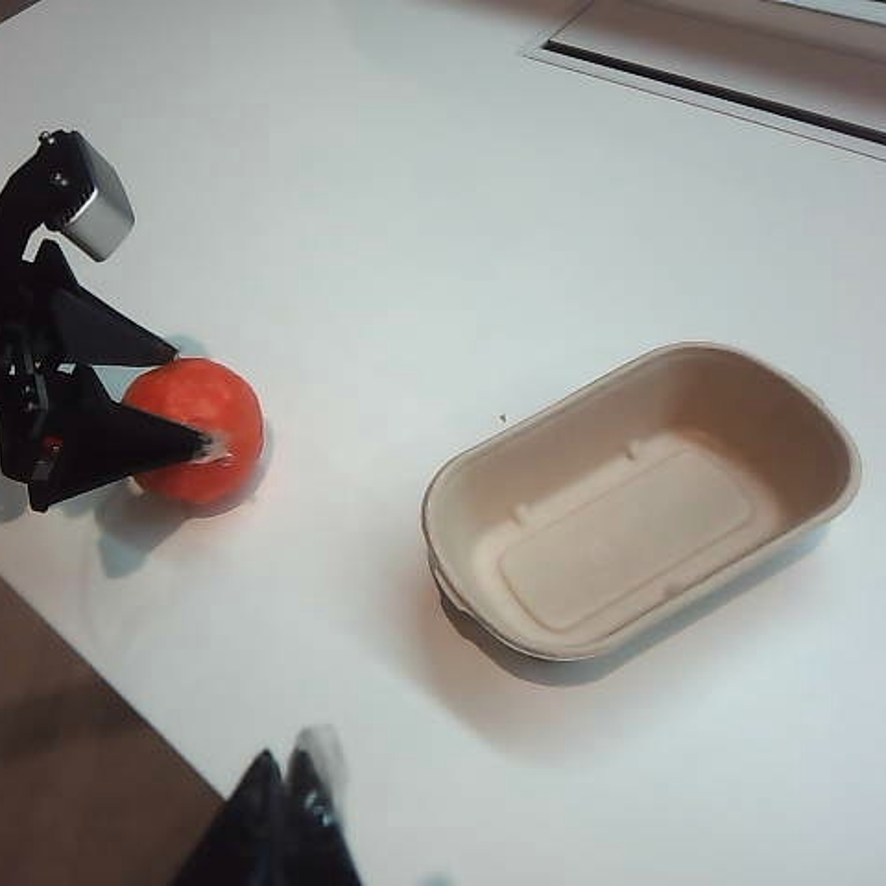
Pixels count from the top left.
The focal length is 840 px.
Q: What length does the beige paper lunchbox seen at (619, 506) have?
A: Probably 8 inches.
